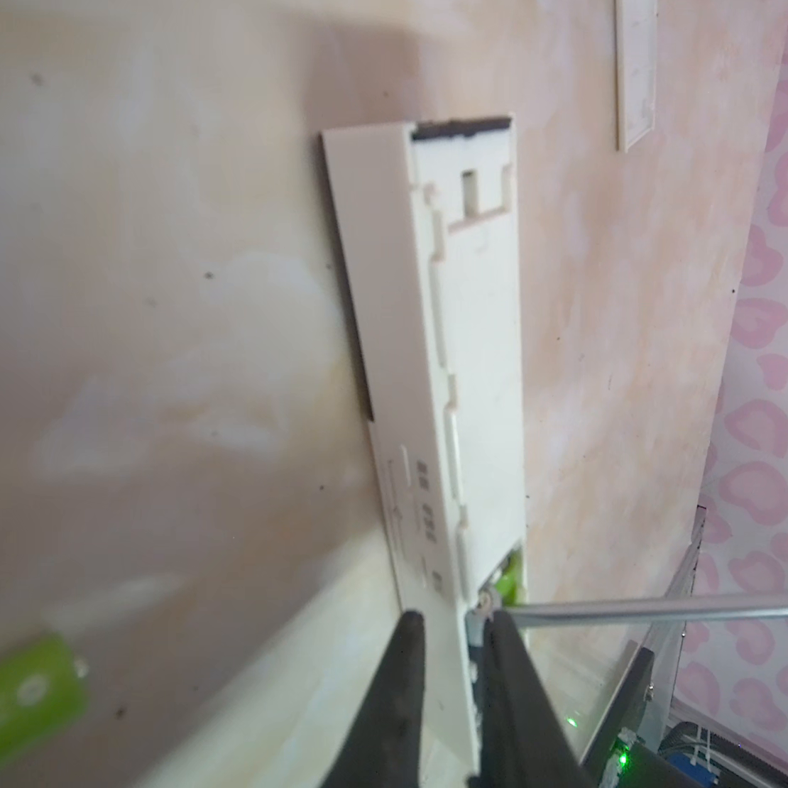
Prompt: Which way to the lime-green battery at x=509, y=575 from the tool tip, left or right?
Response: right

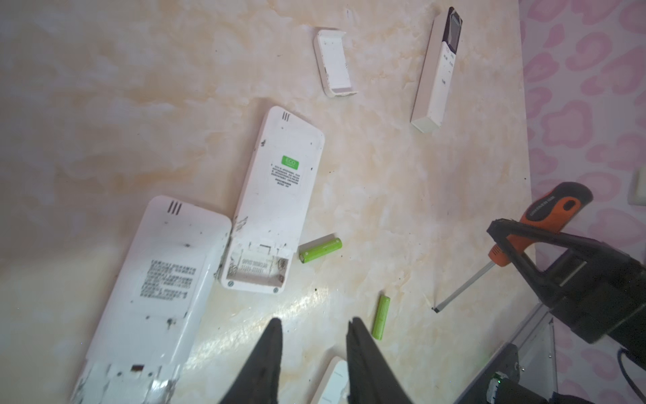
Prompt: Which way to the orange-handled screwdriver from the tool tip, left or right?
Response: right

